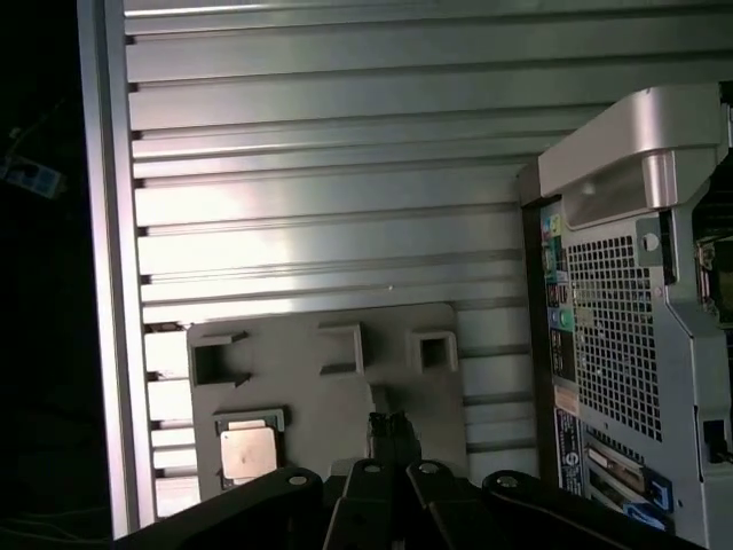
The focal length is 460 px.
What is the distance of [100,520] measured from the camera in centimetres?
116.9

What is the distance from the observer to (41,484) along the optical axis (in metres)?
1.167

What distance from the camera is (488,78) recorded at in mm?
375

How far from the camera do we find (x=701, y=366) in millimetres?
208

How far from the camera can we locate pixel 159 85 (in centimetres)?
37.3

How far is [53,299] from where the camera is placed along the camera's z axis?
3.851 feet

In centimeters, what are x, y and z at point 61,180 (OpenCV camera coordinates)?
(-79.7, -27.1, 118.1)

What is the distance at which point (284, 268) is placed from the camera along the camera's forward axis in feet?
1.222

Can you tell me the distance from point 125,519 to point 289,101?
367mm

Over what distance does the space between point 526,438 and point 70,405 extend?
1212 millimetres

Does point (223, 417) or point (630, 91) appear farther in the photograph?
point (630, 91)

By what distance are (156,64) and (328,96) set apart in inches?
5.71

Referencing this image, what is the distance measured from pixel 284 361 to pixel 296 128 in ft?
0.625

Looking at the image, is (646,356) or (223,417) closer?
(646,356)

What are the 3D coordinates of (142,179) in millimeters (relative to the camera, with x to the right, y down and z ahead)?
(-183, -86, 372)

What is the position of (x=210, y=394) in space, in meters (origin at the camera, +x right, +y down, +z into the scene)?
(-0.124, 0.089, 0.364)

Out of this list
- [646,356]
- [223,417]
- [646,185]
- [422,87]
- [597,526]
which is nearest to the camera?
[597,526]

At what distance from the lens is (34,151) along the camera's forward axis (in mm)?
1183

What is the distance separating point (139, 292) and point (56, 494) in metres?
1.144

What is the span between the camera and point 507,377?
14.80 inches

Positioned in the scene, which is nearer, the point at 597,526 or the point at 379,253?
the point at 597,526

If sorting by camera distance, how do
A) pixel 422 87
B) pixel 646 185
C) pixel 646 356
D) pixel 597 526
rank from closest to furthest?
1. pixel 597 526
2. pixel 646 185
3. pixel 646 356
4. pixel 422 87

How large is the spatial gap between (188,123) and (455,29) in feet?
0.770
